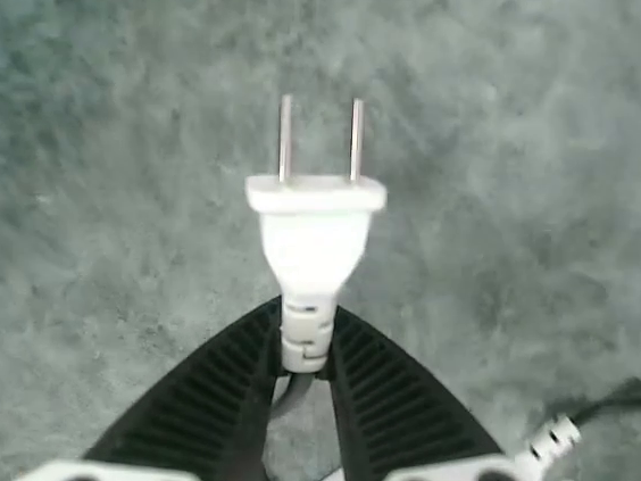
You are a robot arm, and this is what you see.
Say the depth of the point at (574, 429). (in inches)
Maybe 6.0 inches.

Check if the point at (6, 35) is closer to camera than the point at (76, 429).
Yes

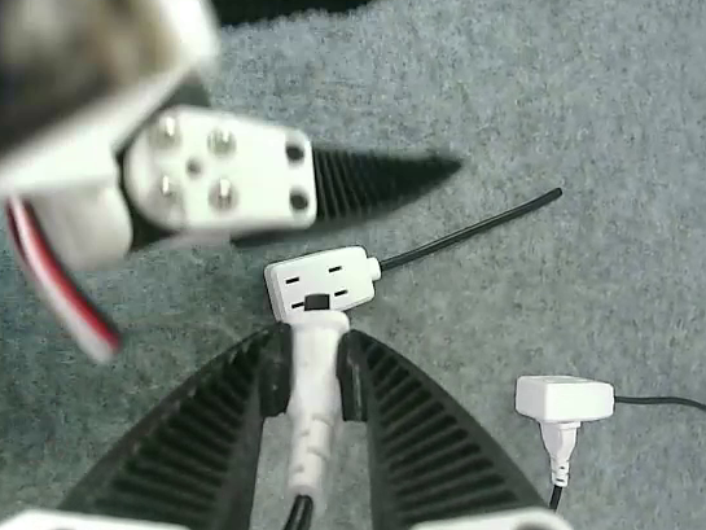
Say the depth of the plug at (310, 425). (in inches)
Maybe 4.8 inches.

Check if the mat at (605, 95) is closer to camera than the point at (87, 437).
No

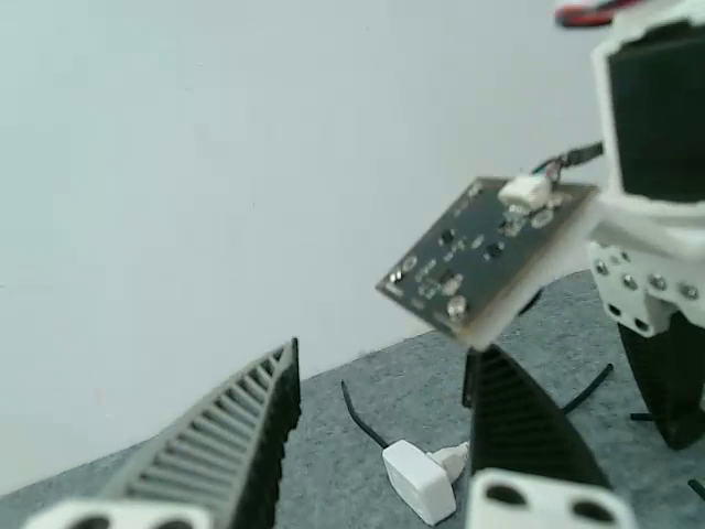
Say the depth of the white plug at (419, 479). (in inches)
Maybe 11.2 inches.

